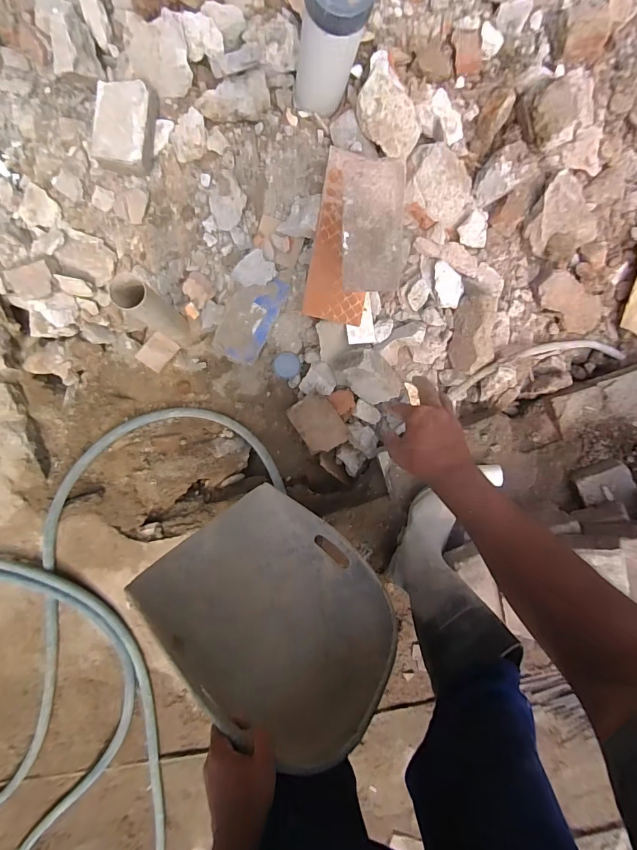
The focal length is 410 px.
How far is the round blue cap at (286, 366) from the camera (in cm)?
79.2
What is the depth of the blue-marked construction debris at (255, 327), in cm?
100.7
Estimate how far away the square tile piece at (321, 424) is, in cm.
99.9
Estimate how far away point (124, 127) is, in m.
0.86
